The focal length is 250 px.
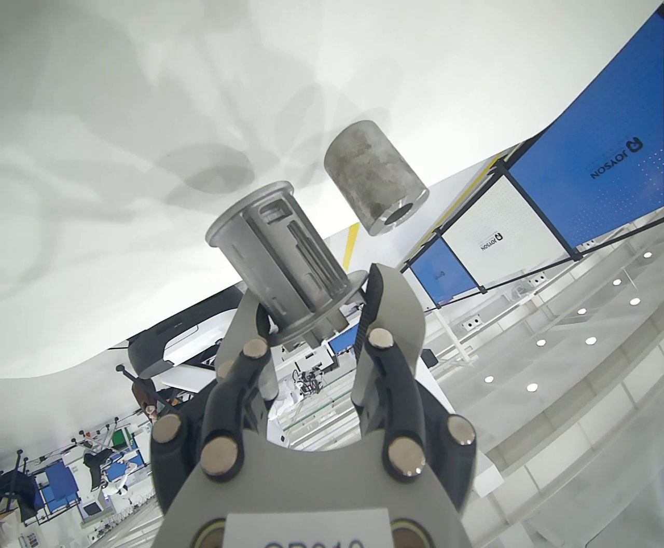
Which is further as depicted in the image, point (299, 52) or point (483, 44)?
point (483, 44)

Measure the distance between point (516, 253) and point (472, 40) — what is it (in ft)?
10.59

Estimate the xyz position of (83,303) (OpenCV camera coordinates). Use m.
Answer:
(-0.141, 0.016, 0.140)

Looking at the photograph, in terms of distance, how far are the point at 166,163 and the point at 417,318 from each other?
11.6 centimetres

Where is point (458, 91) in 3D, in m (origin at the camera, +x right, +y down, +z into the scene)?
(0.081, -0.112, 0.144)

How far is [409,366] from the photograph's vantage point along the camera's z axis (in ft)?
0.26

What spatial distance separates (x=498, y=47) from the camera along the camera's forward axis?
0.406ft

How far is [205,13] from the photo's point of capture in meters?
0.06

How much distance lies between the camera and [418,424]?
6.5 cm

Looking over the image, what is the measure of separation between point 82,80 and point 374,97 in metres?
0.11

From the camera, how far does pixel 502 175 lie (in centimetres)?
235.1

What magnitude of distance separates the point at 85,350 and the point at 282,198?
21.3 cm

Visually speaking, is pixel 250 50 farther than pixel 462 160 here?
No

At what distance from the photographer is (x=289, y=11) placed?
2.78 inches

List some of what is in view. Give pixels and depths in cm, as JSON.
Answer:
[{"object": "plain grey metal cylinder", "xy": [374, 177], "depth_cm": 12.8}, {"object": "ribbed metal cylinder", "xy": [277, 260], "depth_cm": 9.4}]

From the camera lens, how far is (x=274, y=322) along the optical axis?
0.335 feet

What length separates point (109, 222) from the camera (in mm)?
106
